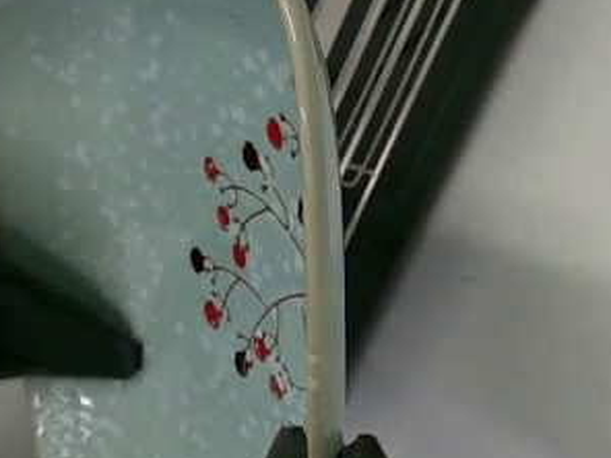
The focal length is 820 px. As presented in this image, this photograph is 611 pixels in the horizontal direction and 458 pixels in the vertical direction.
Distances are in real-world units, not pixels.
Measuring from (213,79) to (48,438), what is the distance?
11.3 centimetres

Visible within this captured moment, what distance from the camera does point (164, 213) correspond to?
19.4cm

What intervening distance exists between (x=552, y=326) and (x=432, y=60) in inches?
6.43

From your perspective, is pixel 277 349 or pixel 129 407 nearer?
pixel 277 349

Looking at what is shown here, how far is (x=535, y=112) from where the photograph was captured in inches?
18.34

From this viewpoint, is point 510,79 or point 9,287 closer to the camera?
point 9,287

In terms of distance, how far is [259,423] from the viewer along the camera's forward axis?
18.4 cm

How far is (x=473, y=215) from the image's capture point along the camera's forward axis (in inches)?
18.66

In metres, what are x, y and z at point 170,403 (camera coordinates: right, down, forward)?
(-0.034, 0.044, 0.203)

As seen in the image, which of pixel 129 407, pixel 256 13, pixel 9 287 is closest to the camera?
pixel 256 13

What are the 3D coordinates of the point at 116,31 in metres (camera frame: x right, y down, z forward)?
(-0.041, -0.043, 0.188)

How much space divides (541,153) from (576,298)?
91mm

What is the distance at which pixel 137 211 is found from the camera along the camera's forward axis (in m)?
0.198

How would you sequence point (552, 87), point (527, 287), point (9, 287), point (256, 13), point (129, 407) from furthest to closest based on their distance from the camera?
1. point (552, 87)
2. point (527, 287)
3. point (129, 407)
4. point (9, 287)
5. point (256, 13)

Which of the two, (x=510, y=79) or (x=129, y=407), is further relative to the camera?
(x=510, y=79)

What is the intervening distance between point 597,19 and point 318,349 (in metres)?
0.387

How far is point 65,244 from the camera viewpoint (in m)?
0.212

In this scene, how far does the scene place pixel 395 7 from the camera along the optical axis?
51.2 centimetres

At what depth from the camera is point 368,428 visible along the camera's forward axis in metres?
0.478

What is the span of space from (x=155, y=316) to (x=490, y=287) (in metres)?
0.283

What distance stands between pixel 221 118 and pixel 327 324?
6.3cm

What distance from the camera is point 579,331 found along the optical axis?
1.300ft

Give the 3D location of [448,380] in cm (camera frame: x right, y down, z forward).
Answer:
(8.0, 8.5, 44.5)
